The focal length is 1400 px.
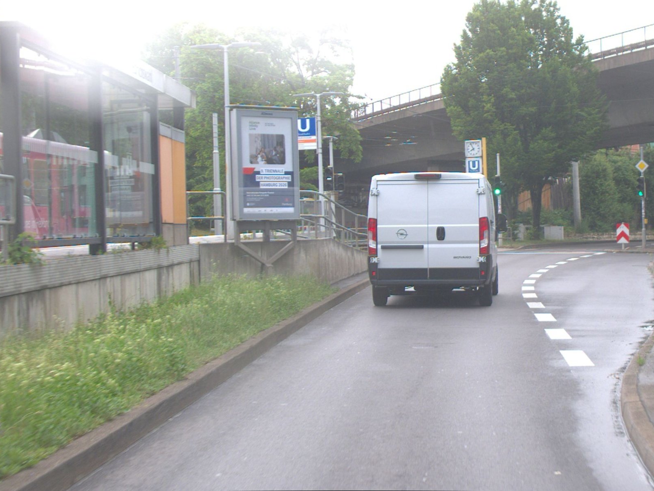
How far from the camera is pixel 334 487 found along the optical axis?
789 cm

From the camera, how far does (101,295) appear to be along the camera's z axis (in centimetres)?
1683

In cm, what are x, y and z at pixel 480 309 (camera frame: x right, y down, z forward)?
(244, 101, 2220)

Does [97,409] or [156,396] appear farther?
[156,396]

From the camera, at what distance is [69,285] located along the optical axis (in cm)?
1529

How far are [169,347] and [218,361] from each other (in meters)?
0.59

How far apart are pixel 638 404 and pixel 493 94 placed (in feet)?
175

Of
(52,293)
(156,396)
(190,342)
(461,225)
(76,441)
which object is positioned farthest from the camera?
(461,225)

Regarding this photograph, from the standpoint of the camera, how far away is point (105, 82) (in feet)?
58.4

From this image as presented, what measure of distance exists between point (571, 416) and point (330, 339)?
22.5ft

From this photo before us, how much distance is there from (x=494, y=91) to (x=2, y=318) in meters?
53.0

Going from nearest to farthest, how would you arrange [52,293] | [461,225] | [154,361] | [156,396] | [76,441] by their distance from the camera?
[76,441]
[156,396]
[154,361]
[52,293]
[461,225]

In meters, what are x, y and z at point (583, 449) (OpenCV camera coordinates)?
(1.68, 1.33, 9.16)

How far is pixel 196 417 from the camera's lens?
10.8 m

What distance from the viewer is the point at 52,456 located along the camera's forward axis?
802 cm

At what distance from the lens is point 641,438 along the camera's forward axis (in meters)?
9.20

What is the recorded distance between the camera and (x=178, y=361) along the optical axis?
475 inches

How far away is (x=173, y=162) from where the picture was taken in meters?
21.8

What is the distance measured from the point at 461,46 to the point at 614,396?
2162 inches

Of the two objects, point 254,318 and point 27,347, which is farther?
point 254,318

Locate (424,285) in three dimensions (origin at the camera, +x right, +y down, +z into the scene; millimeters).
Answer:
(1564, 635, 22378)

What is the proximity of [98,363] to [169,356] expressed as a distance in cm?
100

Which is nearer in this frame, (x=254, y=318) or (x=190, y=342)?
(x=190, y=342)
